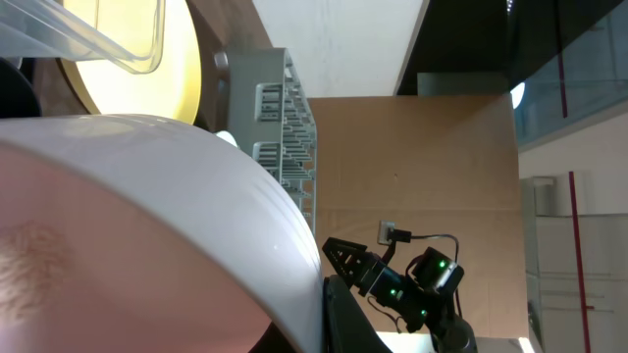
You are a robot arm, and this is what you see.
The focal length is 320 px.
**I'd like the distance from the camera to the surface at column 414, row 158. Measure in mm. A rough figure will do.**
1142 mm

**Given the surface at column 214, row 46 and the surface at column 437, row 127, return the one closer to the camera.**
the surface at column 214, row 46

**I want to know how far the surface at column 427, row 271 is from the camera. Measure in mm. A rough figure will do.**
534 mm

